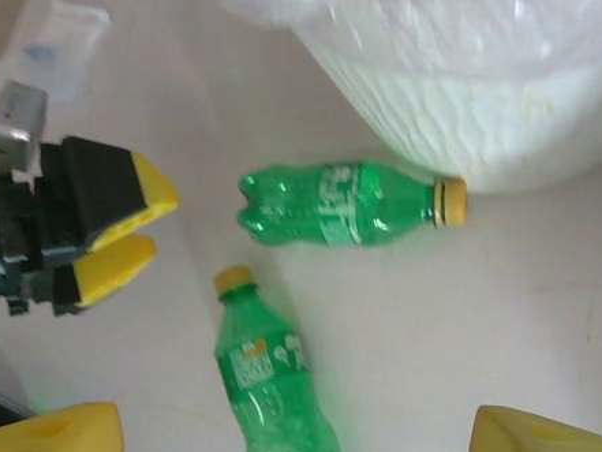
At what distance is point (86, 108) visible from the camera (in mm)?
563

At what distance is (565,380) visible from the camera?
0.336 m

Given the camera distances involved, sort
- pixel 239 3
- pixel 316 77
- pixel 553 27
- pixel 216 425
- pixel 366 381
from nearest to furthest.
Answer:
pixel 553 27 → pixel 239 3 → pixel 366 381 → pixel 216 425 → pixel 316 77

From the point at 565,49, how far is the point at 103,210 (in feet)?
0.704

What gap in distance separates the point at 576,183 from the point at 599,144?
0.196ft

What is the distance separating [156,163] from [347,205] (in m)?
0.230

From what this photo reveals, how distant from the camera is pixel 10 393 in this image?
1.640 feet

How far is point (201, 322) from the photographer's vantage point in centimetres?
44.2

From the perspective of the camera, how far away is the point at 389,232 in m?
0.362

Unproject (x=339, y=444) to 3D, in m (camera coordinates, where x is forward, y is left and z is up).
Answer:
(0.374, -0.027, -0.154)

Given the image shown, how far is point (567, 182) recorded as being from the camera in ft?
1.204

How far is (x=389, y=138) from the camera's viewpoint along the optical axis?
1.125 feet

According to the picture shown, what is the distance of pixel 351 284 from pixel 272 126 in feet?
0.520

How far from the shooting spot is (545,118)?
0.255 meters

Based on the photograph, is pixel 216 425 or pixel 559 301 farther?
pixel 216 425

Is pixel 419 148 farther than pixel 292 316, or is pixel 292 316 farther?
pixel 292 316

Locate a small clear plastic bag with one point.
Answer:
[62,27]

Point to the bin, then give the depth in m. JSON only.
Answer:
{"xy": [497, 92], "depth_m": 0.226}

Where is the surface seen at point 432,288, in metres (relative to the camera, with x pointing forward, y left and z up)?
(0.381, -0.093, -0.045)
